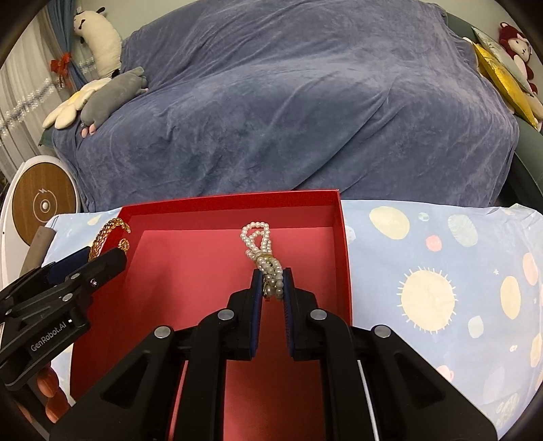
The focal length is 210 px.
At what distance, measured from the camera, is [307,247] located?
0.189m

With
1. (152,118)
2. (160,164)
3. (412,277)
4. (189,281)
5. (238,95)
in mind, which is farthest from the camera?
(160,164)

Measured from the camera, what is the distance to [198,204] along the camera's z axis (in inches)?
7.51

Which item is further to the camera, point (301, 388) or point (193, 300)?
point (193, 300)

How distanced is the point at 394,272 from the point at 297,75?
59.5 centimetres

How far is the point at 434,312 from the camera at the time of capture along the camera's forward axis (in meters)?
0.130

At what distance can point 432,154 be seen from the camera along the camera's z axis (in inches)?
19.38

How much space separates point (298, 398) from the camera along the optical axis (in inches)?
4.44

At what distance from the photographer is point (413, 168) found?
21.03 inches

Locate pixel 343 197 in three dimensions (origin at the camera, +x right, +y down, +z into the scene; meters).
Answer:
(0.229, -0.072, 0.637)

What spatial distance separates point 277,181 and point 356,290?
20.64 inches

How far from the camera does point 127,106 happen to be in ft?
2.353

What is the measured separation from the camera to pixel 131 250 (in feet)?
0.707

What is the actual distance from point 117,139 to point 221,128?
0.476 m

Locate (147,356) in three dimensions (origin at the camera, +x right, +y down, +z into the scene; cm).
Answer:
(-4.1, 4.5, 4.9)

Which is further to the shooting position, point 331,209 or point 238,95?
point 238,95

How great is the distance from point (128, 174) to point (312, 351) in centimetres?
95.2

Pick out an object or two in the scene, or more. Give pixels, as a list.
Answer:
- pearl strand (263, 250)
